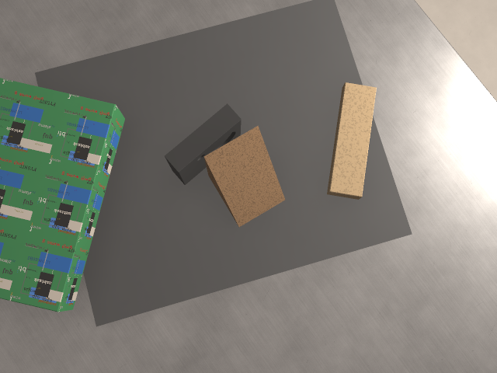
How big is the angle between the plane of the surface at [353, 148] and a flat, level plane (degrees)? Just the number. 0
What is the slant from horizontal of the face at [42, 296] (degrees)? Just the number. 0
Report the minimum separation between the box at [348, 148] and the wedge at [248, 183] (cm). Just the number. 5.0
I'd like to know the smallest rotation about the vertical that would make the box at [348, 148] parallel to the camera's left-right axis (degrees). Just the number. 81
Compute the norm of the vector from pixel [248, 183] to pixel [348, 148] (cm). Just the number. 13.2
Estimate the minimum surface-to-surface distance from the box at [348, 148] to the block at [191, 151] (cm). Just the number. 11.4
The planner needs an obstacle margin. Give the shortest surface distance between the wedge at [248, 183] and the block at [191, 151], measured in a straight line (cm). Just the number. 1.0
